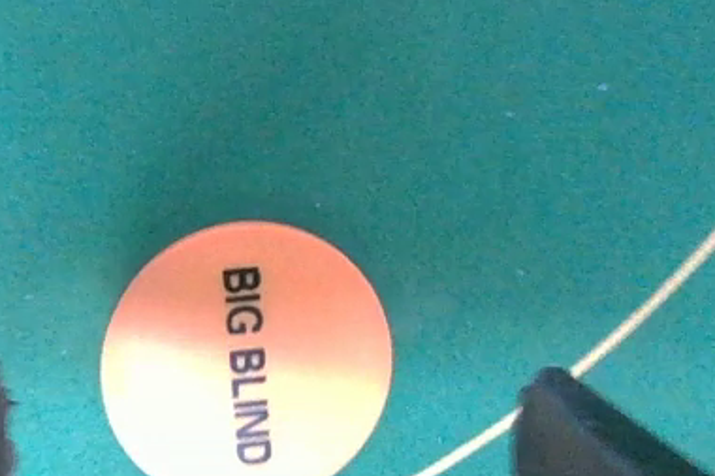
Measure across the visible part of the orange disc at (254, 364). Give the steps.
Actual size: about 4.8 cm
Edges: (102, 364), (390, 364)
Apparent size = 390 - 102 = 288 px
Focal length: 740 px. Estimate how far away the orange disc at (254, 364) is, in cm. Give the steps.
Distance from the camera = focal length * actual size / apparent size = 740 * 4.8 / 288 = 12.3 cm
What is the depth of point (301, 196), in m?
0.124
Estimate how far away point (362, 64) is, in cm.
12.2
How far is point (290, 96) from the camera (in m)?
0.122
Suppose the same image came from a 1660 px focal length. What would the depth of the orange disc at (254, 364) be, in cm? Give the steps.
Distance from the camera = focal length * actual size / apparent size = 1660 * 4.8 / 288 = 27.7 cm
